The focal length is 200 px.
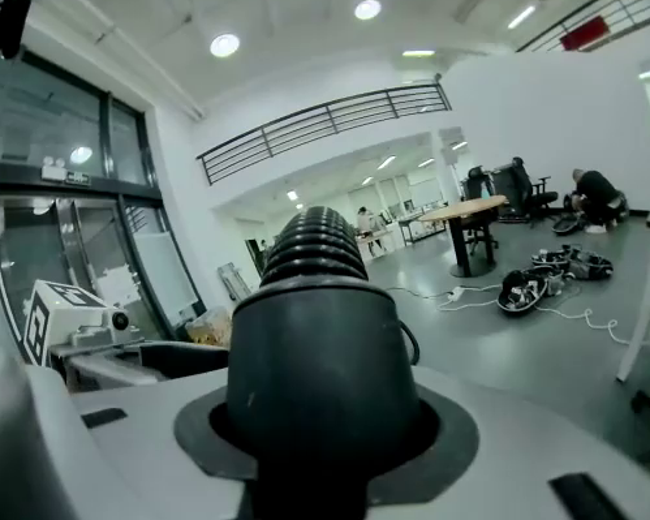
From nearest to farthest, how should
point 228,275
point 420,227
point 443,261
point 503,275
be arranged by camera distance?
point 503,275 < point 443,261 < point 228,275 < point 420,227

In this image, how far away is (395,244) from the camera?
194.50 inches

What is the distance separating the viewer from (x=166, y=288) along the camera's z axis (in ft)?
8.247

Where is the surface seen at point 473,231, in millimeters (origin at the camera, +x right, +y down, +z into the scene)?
(2349, -464, 2676)

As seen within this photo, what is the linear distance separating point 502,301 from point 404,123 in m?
4.452

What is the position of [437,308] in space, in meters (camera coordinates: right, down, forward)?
(1.077, 0.461, 1.714)

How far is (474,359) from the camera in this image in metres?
0.992

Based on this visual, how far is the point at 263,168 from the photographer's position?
3.981 m

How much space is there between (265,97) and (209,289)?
14.579ft

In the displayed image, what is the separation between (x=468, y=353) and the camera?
1058mm

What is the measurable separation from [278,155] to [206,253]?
251.2cm

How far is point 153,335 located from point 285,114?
4.871m

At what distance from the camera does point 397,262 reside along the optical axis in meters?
3.538

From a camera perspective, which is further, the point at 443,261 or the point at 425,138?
the point at 425,138

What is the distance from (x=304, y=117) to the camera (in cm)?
391.0

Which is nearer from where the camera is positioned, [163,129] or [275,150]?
[163,129]

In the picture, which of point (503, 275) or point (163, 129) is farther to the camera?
point (163, 129)

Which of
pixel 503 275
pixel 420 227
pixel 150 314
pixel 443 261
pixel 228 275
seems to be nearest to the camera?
pixel 503 275

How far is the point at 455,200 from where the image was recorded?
427.5 cm

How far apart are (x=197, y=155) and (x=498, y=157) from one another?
6.746 m

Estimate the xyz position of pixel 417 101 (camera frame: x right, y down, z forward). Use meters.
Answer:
(2.293, -3.988, 3.890)

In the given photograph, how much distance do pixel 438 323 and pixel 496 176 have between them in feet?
11.388

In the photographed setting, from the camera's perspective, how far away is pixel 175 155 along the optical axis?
3.059m
